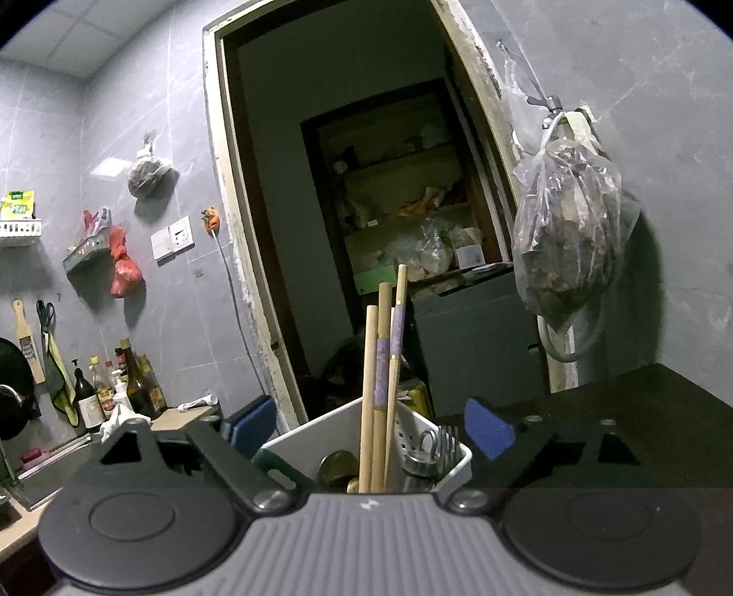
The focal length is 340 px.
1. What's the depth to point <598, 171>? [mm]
378
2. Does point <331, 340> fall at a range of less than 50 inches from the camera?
no
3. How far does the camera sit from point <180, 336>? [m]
0.928
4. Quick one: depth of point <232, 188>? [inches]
32.6
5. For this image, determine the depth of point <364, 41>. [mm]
1558
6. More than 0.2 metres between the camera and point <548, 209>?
yes
